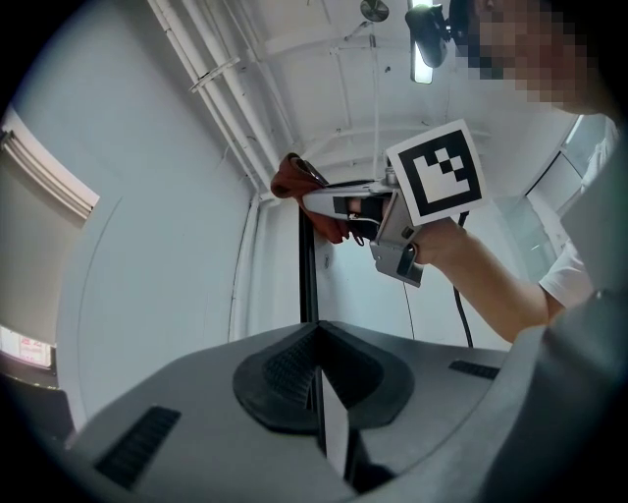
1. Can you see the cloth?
yes
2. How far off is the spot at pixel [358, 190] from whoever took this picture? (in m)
The distance between the lens and the spot at pixel [358, 190] is 0.14 m.
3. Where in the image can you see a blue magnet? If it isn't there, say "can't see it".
can't see it
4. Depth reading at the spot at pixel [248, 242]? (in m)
The distance between the camera and the spot at pixel [248, 242] comes out to 1.43 m.
